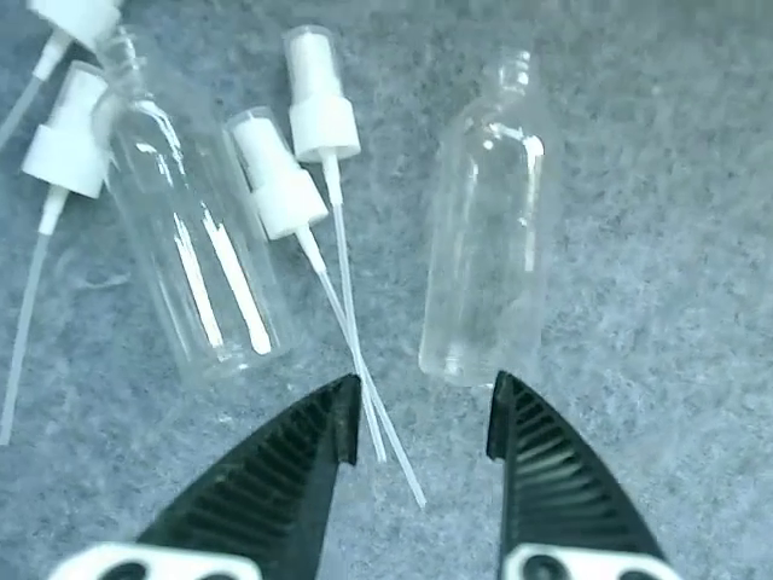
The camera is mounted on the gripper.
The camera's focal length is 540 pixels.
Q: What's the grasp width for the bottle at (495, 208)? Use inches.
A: 1.9
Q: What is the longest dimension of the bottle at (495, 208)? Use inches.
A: 5.0
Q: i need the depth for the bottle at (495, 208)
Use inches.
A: 8.2
